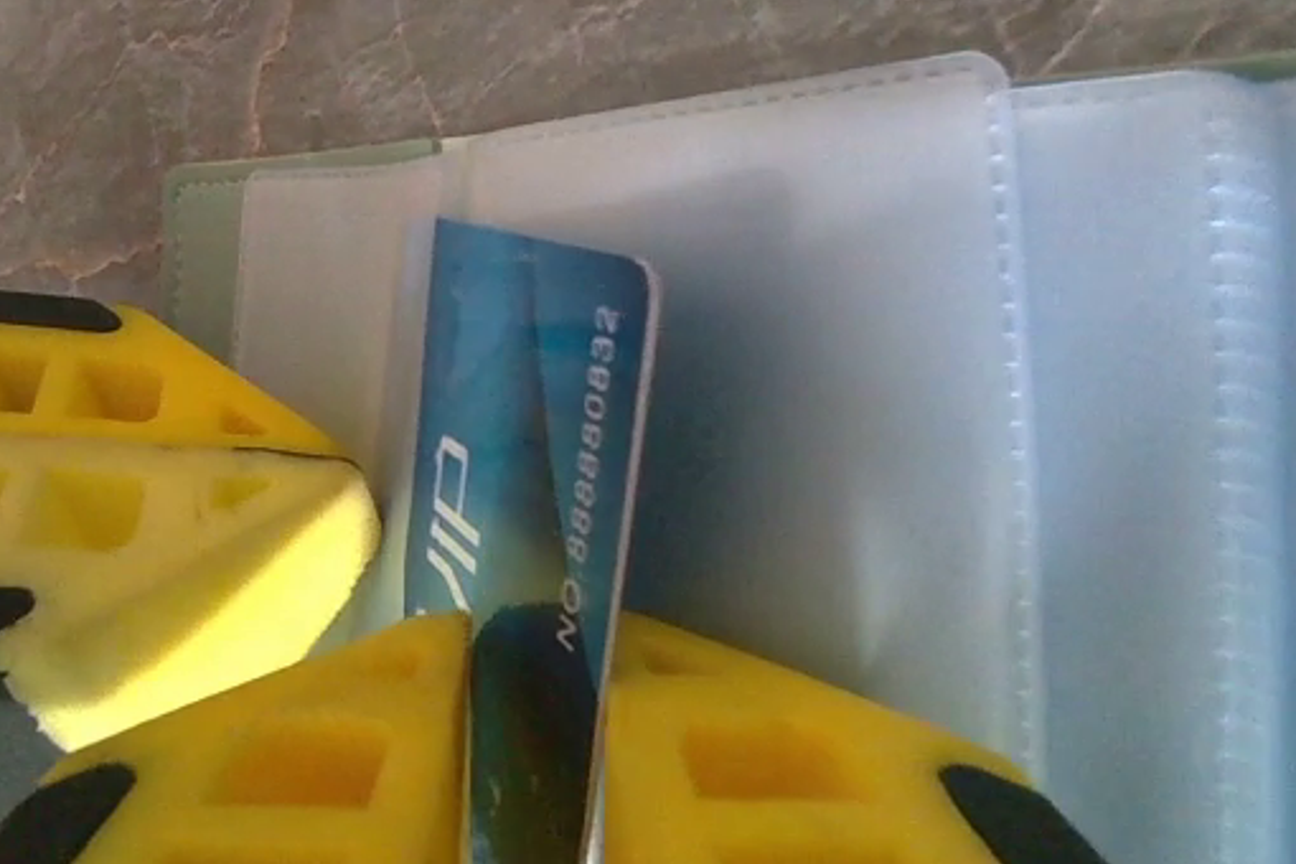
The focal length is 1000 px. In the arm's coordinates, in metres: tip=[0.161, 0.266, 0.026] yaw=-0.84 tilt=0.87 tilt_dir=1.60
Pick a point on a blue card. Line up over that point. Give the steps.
Blue card: pixel (537, 346)
Where the gripper would land: (623, 630)
Offset right in the picture ≈ 0.009 m (measured in the arm's xy plane; from this camera angle, the point appears left of the landing spot)
Offset up in the picture ≈ 0.030 m
Picture right, in the arm's axes = (cos(yaw), sin(yaw)) = (cos(-0.84), sin(-0.84)) = (0.667, -0.745)
Picture up, in the arm's axes = (-sin(yaw), cos(yaw)) = (0.745, 0.667)
Move = offset right · picture right + offset up · picture up = 0.009 · (0.667, -0.745) + 0.030 · (0.745, 0.667) = (0.028, 0.013) m
New position = tip + move = (0.161, 0.266) + (0.028, 0.013) = (0.189, 0.279) m
Distance to move = √(0.028² + 0.013²) = 0.031 m
Lined up before moving (within 0.02 m)? 0.031 ≥ 0.02, so no
